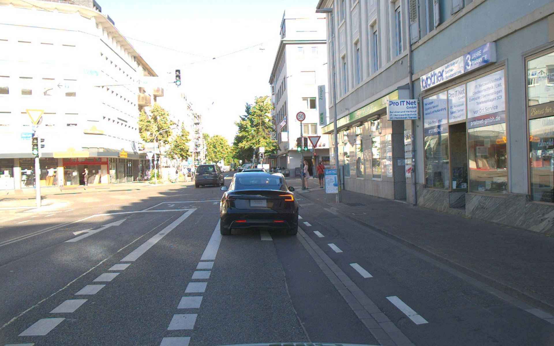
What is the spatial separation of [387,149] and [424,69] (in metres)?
4.39

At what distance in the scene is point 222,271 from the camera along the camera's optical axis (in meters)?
7.15

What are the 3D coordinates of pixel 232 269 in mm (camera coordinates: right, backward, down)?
(-776, -7380, 1496)

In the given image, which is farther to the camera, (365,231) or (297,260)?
(365,231)

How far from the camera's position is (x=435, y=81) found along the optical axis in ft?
43.4

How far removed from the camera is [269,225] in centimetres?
1003

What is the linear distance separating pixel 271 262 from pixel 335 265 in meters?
1.10

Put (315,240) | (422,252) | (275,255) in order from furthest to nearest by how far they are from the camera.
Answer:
(315,240) → (275,255) → (422,252)

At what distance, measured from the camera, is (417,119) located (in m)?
14.8

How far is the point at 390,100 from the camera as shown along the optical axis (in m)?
16.2

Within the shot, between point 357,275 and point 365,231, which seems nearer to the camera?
point 357,275

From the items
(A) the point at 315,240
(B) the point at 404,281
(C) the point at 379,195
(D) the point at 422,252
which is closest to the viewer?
(B) the point at 404,281

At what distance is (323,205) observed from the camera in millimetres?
18102

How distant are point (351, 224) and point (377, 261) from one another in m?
4.50

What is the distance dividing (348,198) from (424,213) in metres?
7.42

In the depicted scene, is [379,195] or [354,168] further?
[354,168]

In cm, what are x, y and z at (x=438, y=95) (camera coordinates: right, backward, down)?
(452, -1342, -205)

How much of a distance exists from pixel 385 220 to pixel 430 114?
388cm

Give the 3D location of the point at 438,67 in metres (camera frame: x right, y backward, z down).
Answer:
(4.44, -13.17, -2.75)

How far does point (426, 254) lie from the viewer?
7792mm

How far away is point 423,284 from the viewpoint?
5988 millimetres

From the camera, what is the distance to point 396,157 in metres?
17.5

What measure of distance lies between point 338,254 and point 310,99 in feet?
166
